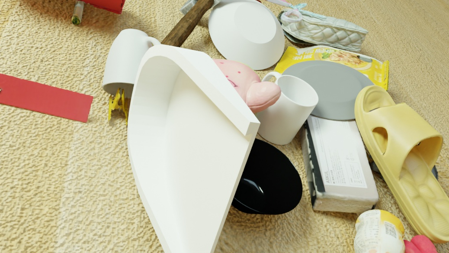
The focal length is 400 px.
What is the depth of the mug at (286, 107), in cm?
66.3
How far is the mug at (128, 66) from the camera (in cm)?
57.7
